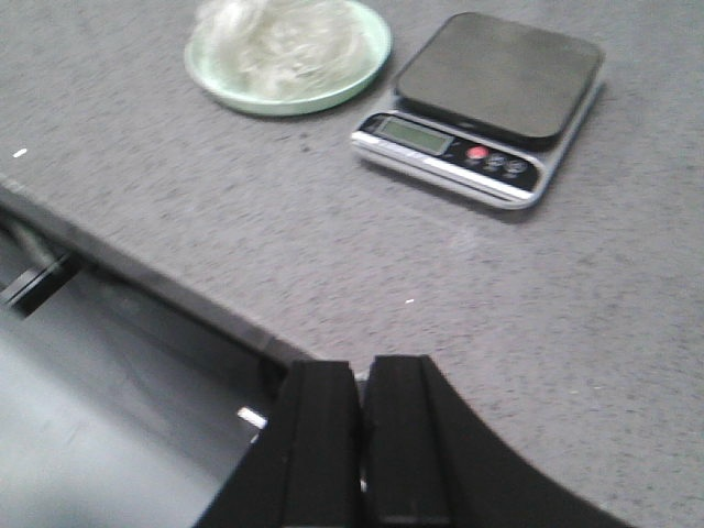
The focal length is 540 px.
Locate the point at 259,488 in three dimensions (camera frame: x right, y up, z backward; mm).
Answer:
(-12, -32, -73)

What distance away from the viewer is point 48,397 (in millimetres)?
1235

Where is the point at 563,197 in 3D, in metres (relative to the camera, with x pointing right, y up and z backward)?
(0.158, 0.040, -0.400)

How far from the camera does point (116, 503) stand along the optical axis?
1.09 metres

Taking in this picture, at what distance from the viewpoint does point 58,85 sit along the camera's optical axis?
0.50 m

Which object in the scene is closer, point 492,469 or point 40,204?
point 492,469

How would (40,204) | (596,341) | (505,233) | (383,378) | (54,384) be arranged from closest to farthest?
(383,378), (596,341), (505,233), (40,204), (54,384)

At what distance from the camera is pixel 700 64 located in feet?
1.64

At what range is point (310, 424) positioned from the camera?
87 millimetres

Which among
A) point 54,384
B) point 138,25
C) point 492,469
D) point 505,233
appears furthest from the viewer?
point 54,384

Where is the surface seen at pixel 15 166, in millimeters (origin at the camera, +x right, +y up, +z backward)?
(-264, 67, -434)

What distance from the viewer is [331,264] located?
36.6 cm

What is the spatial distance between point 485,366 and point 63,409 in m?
1.19

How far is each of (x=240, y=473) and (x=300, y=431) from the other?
0.040 ft

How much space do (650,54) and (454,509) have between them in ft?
1.84

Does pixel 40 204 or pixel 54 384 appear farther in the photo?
pixel 54 384

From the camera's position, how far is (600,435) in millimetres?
291

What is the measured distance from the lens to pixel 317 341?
33.0 centimetres

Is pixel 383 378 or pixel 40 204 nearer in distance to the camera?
pixel 383 378

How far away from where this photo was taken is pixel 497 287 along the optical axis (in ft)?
1.15

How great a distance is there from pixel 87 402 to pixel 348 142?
106.6cm

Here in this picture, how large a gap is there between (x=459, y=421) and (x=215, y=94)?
43.4cm
